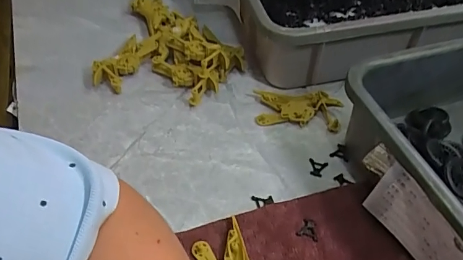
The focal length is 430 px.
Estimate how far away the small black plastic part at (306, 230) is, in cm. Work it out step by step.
Edge pixels: (312, 219), (313, 241)
Real span: about 2.0 cm
Apparent span = sqrt((313 - 312)^2 + (241 - 219)^2) = 22 px
Depth = focal length * real span / apparent span = 430 * 2.0 / 22 = 39.1 cm
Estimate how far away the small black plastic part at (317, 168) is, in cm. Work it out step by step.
Edge pixels: (308, 159), (328, 165)
Real span: about 2.2 cm
Apparent span = sqrt((328 - 308)^2 + (165 - 159)^2) = 21 px
Depth = focal length * real span / apparent span = 430 * 2.2 / 21 = 45.0 cm
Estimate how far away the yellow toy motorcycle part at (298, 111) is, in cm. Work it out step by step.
Edge pixels: (254, 93), (340, 101)
Real span: about 10.5 cm
Apparent span = sqrt((340 - 254)^2 + (101 - 93)^2) = 86 px
Depth = focal length * real span / apparent span = 430 * 10.5 / 86 = 52.5 cm
